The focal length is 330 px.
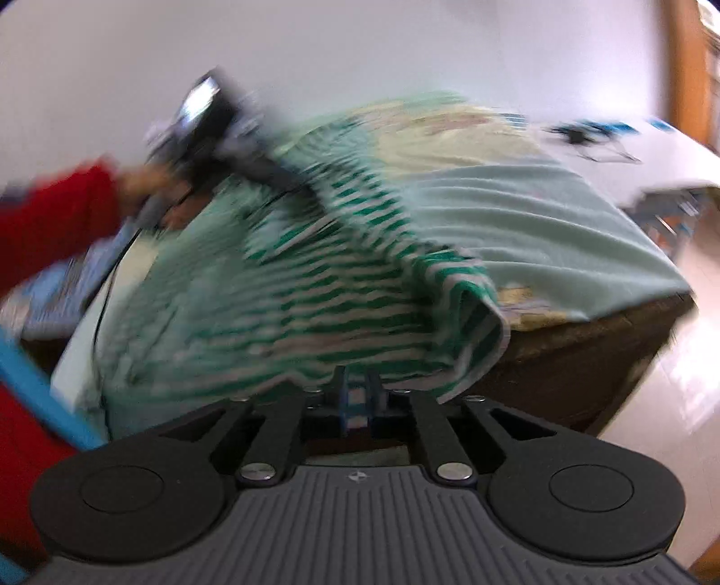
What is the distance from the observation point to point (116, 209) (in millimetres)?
286

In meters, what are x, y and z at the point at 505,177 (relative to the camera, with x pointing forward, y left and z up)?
(0.346, -0.167, 0.135)

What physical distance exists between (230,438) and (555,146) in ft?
2.719

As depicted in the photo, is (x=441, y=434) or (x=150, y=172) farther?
(x=150, y=172)

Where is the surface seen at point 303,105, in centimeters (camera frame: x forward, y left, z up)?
(77.5, 15.2, 49.6)

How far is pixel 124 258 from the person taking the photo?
0.544 meters

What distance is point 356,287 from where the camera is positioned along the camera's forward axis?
0.900 feet

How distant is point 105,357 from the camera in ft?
1.053

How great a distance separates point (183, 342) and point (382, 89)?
31.00 inches

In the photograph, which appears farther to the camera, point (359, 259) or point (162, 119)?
point (162, 119)

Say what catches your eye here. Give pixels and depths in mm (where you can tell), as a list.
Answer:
- green-and-white striped knit garment [315,287]: 291 mm
- glossy pale floor [674,396]

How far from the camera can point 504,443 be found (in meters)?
0.063

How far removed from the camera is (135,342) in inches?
12.54

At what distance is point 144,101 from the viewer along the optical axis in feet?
2.198

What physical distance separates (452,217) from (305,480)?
0.977 ft

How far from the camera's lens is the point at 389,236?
291mm

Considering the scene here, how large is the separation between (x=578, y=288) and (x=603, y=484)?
20.3cm
